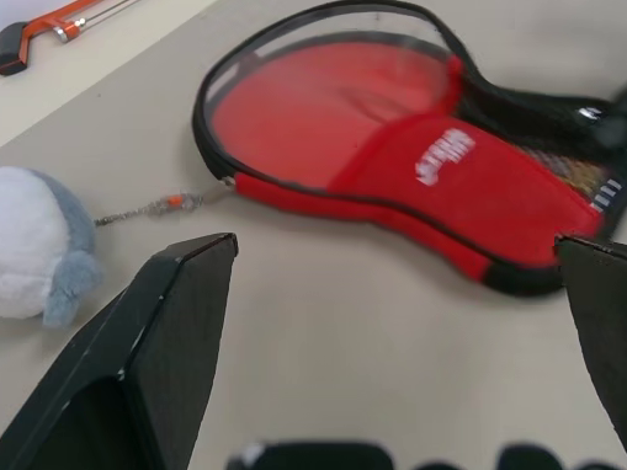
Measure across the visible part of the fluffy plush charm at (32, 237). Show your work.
Physical size ≈ 7.2 cm
Edge pixels: (32, 171), (32, 315)
Size in pixels = 315 - 171 = 144 px
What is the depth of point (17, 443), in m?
0.05
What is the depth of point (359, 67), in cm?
32.1
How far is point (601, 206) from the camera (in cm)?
21.9
